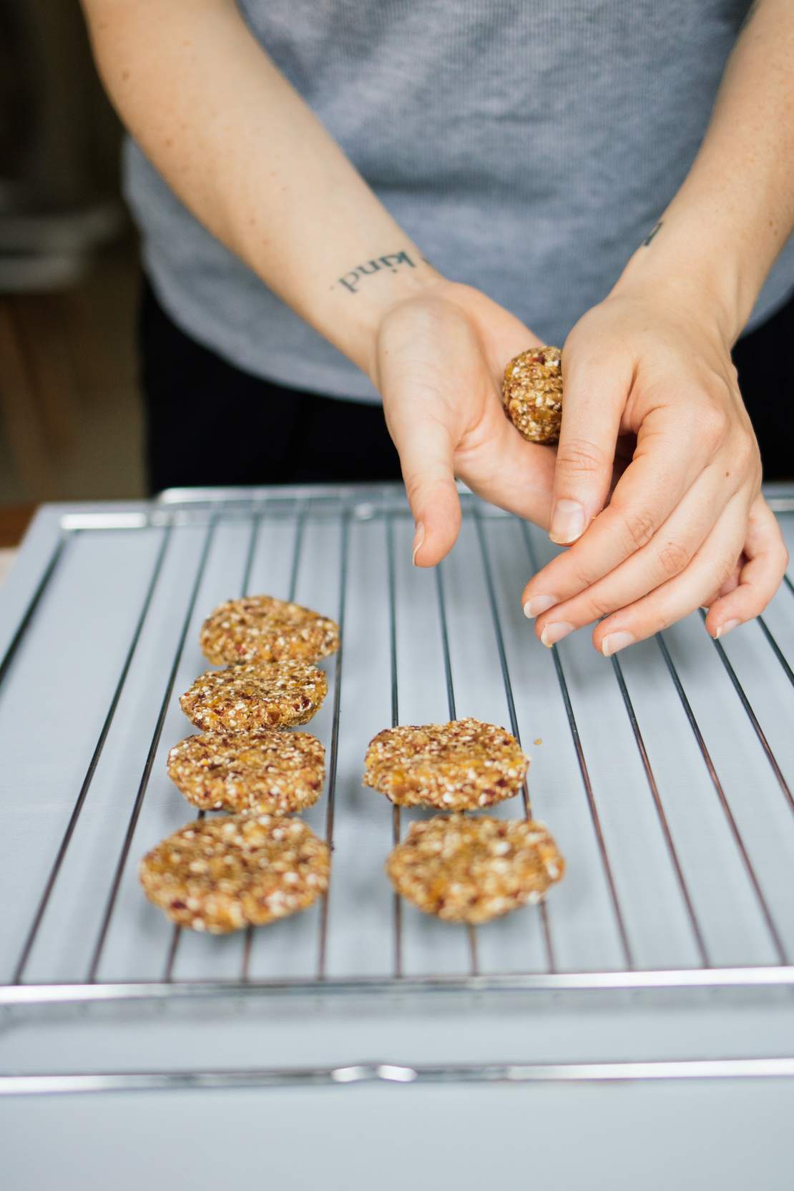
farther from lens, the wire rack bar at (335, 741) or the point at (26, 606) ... the point at (26, 606)
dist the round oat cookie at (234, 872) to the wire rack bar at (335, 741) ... 8.1 cm
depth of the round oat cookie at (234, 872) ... 57.2 cm
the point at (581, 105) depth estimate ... 79.7 cm
